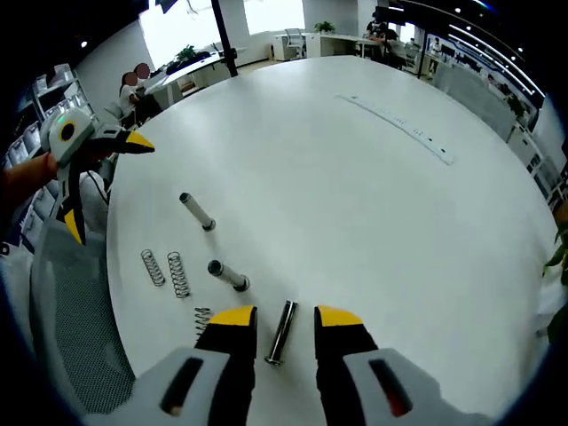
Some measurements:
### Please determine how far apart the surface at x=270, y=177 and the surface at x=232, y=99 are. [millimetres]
329 millimetres

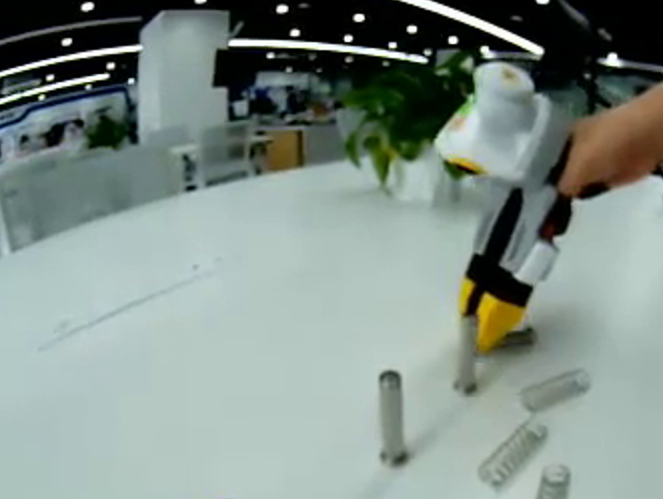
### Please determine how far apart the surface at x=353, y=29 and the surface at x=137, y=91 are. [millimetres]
3230 millimetres

